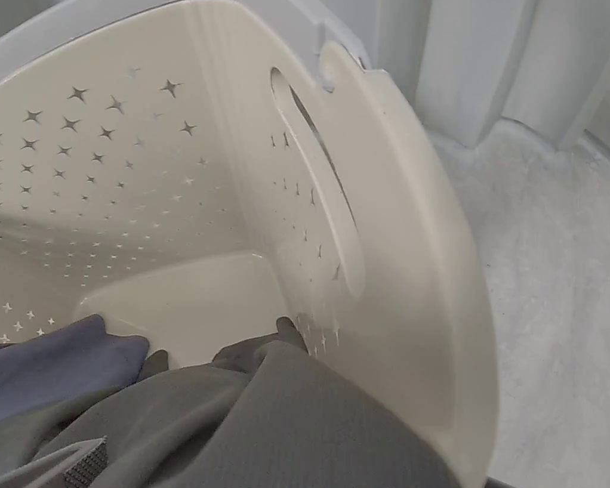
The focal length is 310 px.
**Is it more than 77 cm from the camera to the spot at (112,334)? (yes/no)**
No

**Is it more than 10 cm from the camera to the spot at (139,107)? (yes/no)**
Yes

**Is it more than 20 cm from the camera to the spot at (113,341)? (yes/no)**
Yes

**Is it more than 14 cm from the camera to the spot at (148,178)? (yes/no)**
Yes

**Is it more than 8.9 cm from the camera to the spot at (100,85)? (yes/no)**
Yes

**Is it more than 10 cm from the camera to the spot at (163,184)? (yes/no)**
Yes

